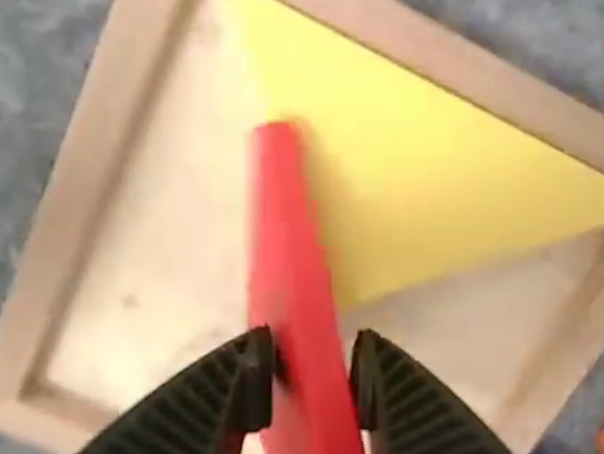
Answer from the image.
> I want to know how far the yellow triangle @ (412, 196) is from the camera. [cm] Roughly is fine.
14 cm.
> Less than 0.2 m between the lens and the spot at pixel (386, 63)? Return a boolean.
True
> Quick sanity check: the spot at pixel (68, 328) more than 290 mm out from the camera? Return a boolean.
False
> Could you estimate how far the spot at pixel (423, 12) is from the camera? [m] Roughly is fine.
0.13 m.
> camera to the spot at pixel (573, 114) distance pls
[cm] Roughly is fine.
13 cm.
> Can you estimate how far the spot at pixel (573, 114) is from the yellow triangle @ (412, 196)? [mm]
36 mm.
